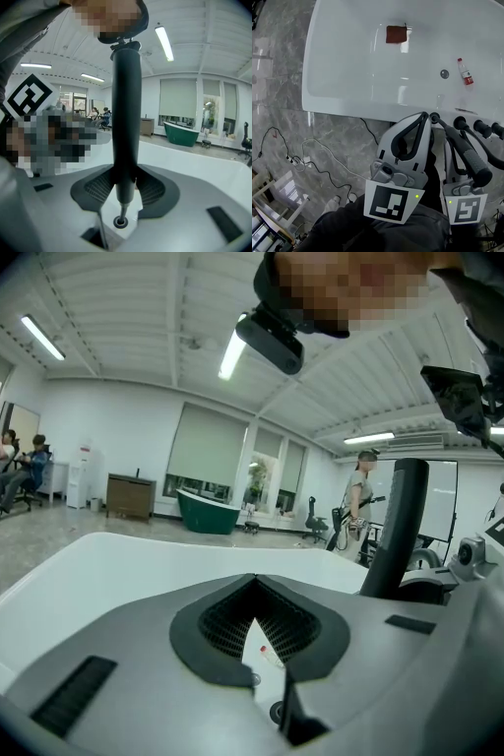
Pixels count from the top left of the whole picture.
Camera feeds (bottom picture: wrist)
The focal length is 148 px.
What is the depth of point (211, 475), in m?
3.200
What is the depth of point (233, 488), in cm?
342.9
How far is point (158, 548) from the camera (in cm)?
55.9
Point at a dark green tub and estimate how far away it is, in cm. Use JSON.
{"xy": [207, 515], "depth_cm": 246.7}
